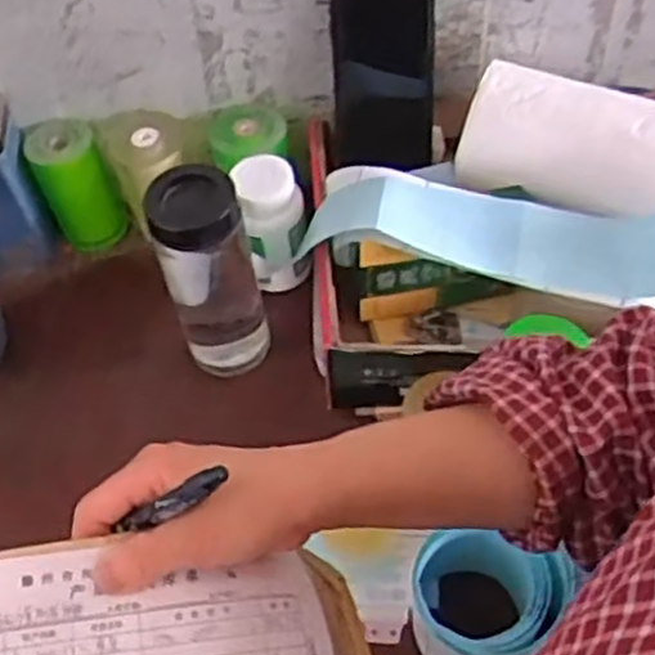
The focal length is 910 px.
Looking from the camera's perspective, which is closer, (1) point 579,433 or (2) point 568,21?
(1) point 579,433

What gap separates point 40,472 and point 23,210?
218mm

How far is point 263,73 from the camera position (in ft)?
2.45

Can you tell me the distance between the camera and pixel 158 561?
0.39 meters

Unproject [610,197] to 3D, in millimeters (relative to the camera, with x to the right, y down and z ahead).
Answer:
(212, -97, 688)

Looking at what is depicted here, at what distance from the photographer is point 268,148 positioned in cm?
73.4

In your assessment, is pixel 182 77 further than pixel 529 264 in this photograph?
Yes

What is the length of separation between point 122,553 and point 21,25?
18.26 inches

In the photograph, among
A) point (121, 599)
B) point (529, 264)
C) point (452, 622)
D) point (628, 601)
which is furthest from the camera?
point (529, 264)

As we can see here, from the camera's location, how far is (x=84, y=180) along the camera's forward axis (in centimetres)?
76.4

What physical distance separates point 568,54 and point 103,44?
0.37 metres

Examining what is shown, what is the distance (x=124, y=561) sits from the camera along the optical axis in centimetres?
39.8

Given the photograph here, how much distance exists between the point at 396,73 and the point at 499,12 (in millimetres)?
172

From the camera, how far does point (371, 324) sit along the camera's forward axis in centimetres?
70.6

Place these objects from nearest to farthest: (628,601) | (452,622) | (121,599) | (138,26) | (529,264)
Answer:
(628,601) < (121,599) < (452,622) < (529,264) < (138,26)

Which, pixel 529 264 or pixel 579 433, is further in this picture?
pixel 529 264

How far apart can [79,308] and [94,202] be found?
0.303ft

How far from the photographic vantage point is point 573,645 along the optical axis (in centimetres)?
30.1

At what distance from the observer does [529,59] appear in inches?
29.63

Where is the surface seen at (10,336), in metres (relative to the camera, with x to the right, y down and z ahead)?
(-0.263, 0.008, 0.751)

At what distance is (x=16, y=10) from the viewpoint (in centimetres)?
68.3

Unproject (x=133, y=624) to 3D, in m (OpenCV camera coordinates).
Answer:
(-0.087, 0.134, 0.404)
